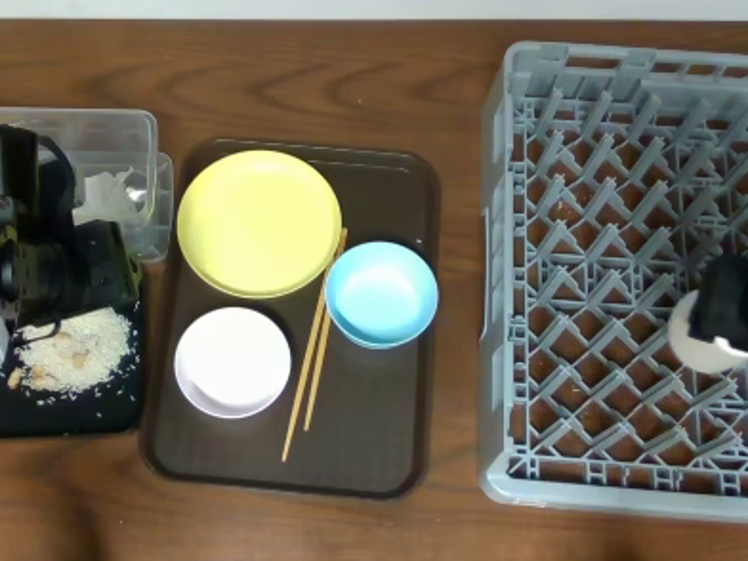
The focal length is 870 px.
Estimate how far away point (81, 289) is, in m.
0.684
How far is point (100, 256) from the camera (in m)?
0.685
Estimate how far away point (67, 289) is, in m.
0.664
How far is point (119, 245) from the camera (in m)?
0.709
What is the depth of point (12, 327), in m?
0.551
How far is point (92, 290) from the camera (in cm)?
68.9
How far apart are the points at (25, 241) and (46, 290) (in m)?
0.040
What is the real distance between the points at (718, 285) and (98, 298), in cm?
47.7
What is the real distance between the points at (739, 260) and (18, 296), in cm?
52.8
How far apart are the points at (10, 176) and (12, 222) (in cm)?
3.8
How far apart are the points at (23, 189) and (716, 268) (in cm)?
51.6
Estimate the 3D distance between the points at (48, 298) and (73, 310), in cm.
4.9
